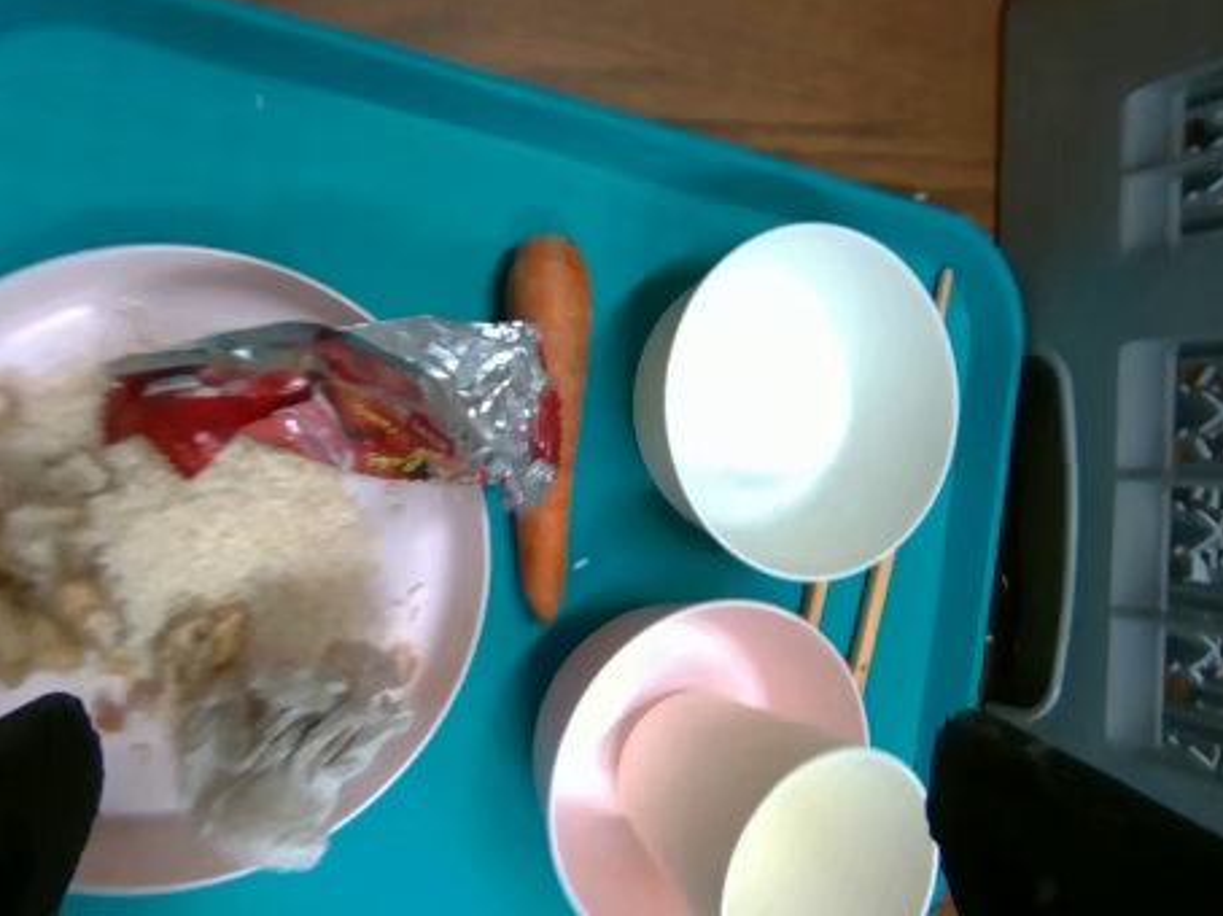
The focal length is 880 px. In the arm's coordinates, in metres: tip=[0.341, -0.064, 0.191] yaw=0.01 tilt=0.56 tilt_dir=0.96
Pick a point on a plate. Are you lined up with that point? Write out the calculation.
Plate: at (111, 300)
Going straight down, the gripper lands at: (307, 533)
Error right in the picture ≈ -0.056 m
Error up in the picture ≈ 0.070 m
Picture right, in the arm's axes = (cos(yaw), sin(yaw)) = (cos(0.01), sin(0.01)) = (1.000, 0.010)
Picture up, in the arm's axes = (-sin(yaw), cos(yaw)) = (-0.010, 1.000)
Move = error right × picture right + error up × picture up = -0.056 × (1.000, 0.010) + 0.070 × (-0.010, 1.000) = (-0.057, 0.069) m
New position = tip + move = (0.341, -0.064) + (-0.057, 0.069) = (0.284, 0.005) m
Distance to move = √((-0.057)² + 0.069²) = 0.089 m
Lined up (within 0.02 m)? 0.089 ≥ 0.02, so no
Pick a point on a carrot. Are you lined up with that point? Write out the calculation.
Carrot: at (548, 300)
Going straight down, the gripper lands at: (307, 533)
Error right in the picture ≈ 0.073 m
Error up in the picture ≈ 0.073 m
Picture right, in the arm's axes = (cos(yaw), sin(yaw)) = (cos(0.01), sin(0.01)) = (1.000, 0.010)
Picture up, in the arm's axes = (-sin(yaw), cos(yaw)) = (-0.010, 1.000)
Move = error right × picture right + error up × picture up = 0.073 × (1.000, 0.010) + 0.073 × (-0.010, 1.000) = (0.072, 0.074) m
New position = tip + move = (0.341, -0.064) + (0.072, 0.074) = (0.413, 0.010) m
Distance to move = √(0.072² + 0.074²) = 0.103 m
Lined up (within 0.02 m)? 0.103 ≥ 0.02, so no
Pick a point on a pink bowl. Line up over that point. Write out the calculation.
Pink bowl: at (734, 647)
Going straight down, the gripper lands at: (307, 533)
Error right in the picture ≈ 0.149 m
Error up in the picture ≈ -0.045 m
Picture right, in the arm's axes = (cos(yaw), sin(yaw)) = (cos(0.01), sin(0.01)) = (1.000, 0.010)
Picture up, in the arm's axes = (-sin(yaw), cos(yaw)) = (-0.010, 1.000)
Move = error right × picture right + error up × picture up = 0.149 × (1.000, 0.010) + (-0.045) × (-0.010, 1.000) = (0.149, -0.044) m
New position = tip + move = (0.341, -0.064) + (0.149, -0.044) = (0.490, -0.108) m
Distance to move = √(0.149² + (-0.044)²) = 0.155 m
Lined up already (within 0.02 m)? 0.155 ≥ 0.02, so no
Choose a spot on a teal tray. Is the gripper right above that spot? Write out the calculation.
Teal tray: at (117, 109)
Going straight down, the gripper lands at: (307, 533)
Error right in the picture ≈ -0.056 m
Error up in the picture ≈ 0.128 m
Picture right, in the arm's axes = (cos(yaw), sin(yaw)) = (cos(0.01), sin(0.01)) = (1.000, 0.010)
Picture up, in the arm's axes = (-sin(yaw), cos(yaw)) = (-0.010, 1.000)
Move = error right × picture right + error up × picture up = -0.056 × (1.000, 0.010) + 0.128 × (-0.010, 1.000) = (-0.057, 0.127) m
New position = tip + move = (0.341, -0.064) + (-0.057, 0.127) = (0.284, 0.063) m
Distance to move = √((-0.057)² + 0.127²) = 0.139 m
Lined up (within 0.02 m)? 0.139 ≥ 0.02, so no
